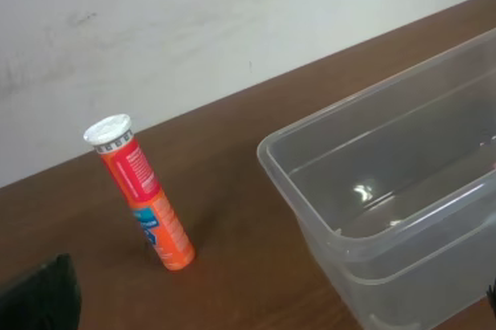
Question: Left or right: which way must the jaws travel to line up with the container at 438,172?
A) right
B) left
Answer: A

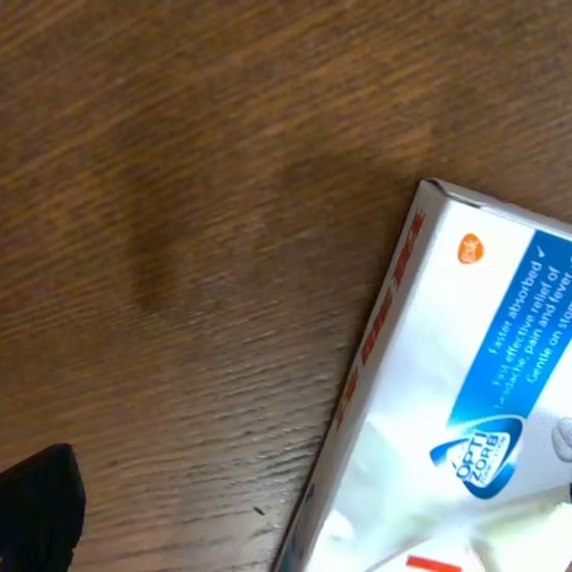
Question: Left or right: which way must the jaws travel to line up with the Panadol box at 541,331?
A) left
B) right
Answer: B

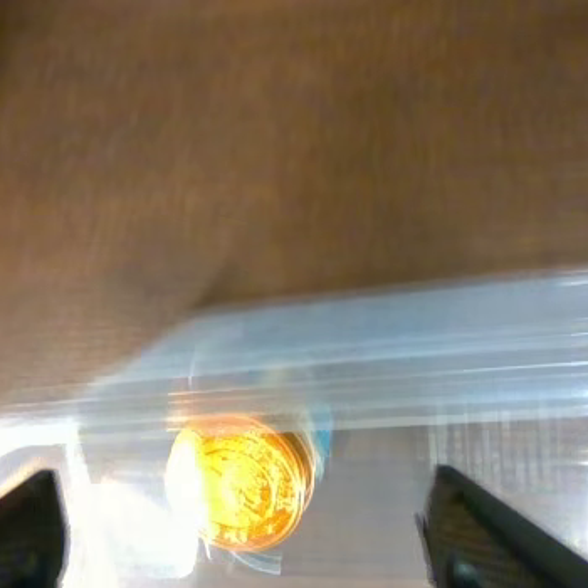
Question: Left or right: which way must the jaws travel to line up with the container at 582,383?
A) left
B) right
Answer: B

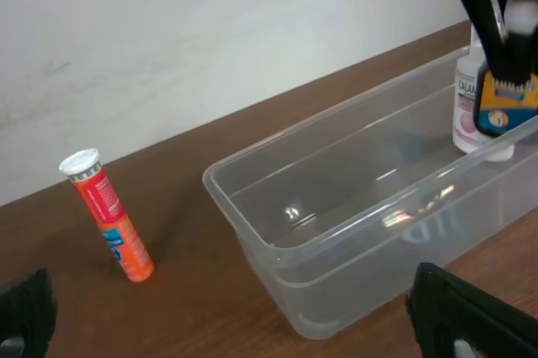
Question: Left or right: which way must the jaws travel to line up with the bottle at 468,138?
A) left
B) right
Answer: B

